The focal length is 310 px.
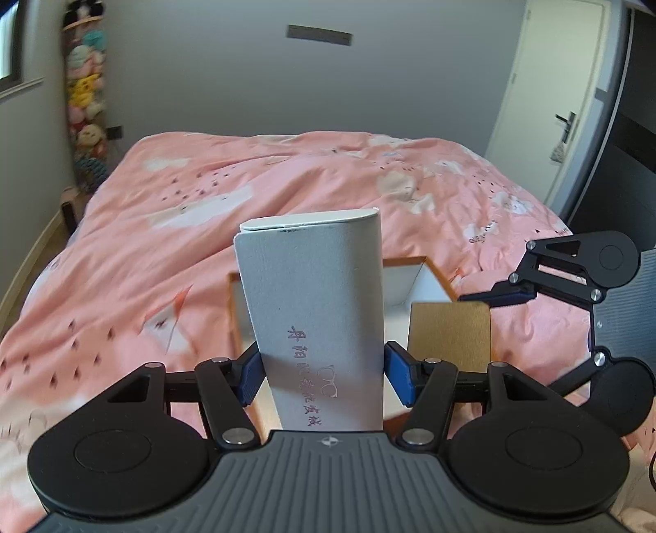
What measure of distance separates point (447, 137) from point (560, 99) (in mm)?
995

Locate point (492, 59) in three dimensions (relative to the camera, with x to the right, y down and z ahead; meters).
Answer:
(1.276, -1.688, 1.695)

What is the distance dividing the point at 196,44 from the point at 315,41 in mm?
716

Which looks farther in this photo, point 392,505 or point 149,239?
point 149,239

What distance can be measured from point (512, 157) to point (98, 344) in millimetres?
2675

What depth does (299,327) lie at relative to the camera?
0.388 ft

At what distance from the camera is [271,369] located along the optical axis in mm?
125

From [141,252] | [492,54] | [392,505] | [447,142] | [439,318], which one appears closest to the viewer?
[392,505]

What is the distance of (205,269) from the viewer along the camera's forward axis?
442mm

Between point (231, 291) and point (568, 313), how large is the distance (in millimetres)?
496

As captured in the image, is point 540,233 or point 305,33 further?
point 305,33

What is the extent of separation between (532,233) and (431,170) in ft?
1.526

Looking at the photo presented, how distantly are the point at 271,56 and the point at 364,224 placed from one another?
191.5 cm

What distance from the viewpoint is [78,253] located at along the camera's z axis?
1.219ft

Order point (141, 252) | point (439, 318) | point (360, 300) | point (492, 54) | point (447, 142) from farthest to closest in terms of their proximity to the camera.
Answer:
point (492, 54)
point (447, 142)
point (141, 252)
point (439, 318)
point (360, 300)

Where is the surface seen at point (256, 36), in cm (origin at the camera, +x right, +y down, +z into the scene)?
(-42.6, -140.1, 135.8)

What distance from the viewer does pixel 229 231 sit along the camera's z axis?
490mm

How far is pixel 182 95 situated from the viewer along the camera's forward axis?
1469 millimetres

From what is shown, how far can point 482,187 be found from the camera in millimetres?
982

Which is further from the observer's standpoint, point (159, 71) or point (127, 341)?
point (159, 71)

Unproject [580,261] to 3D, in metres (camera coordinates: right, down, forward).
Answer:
(0.235, -0.013, 0.216)

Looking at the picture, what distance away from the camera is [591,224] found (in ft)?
4.898

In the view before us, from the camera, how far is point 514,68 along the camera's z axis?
1.736m
